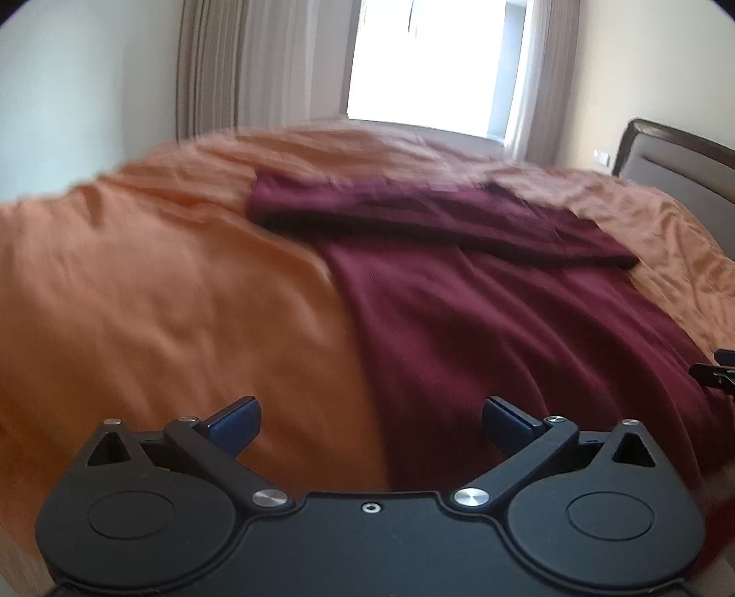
pixel x=172, y=402 distance from lens (centimeters): 14.4
sensor-to-pixel x=463, y=447 distance (centimeters): 15.2
pixel x=483, y=401 / the orange bed at x=161, y=299 distance (centimeters): 19.8
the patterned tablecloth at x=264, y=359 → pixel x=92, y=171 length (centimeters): Can't see any patterned tablecloth.
